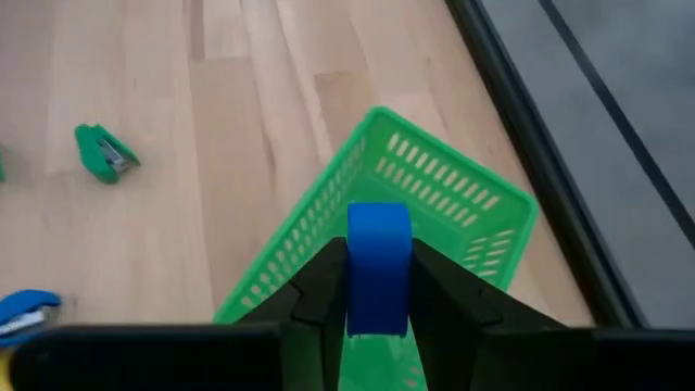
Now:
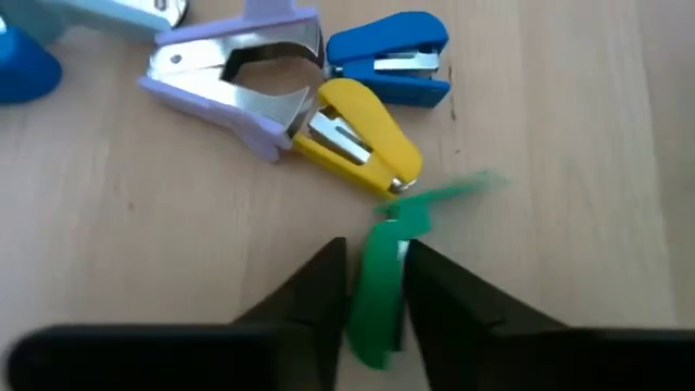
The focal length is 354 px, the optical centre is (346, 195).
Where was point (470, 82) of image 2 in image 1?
[90, 307]
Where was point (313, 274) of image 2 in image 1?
on the gripper
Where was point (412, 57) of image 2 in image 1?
[19, 318]
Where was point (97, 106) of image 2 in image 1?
out of view
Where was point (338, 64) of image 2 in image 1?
out of view
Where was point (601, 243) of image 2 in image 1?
out of view
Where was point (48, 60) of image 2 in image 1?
out of view
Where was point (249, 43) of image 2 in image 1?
out of view
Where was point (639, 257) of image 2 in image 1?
out of view
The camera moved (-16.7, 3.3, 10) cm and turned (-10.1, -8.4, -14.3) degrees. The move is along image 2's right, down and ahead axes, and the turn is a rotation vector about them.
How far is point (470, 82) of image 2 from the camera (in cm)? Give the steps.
In image 1: (90, 307)
Lens distortion: small
With the camera's turn undone = (90, 307) rotated by (10.1, 8.4, 14.3) degrees = (157, 183)
Shift in x = 157 - 470 = -313 px
Pixels from centre = 157 - 346 = -189 px
Depth = (focal length × move right - pixels from centre × move ahead) / shift = (354 × (-16.7) - (-189) × 10) / (-313) = (-5911.8 - (-1890)) / (-313) = -4021.8 / (-313) = 12.8 cm
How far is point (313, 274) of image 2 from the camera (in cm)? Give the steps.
In image 1: it moves with the camera, so can't triangulate
Depth by eye ≈ 7.9 cm
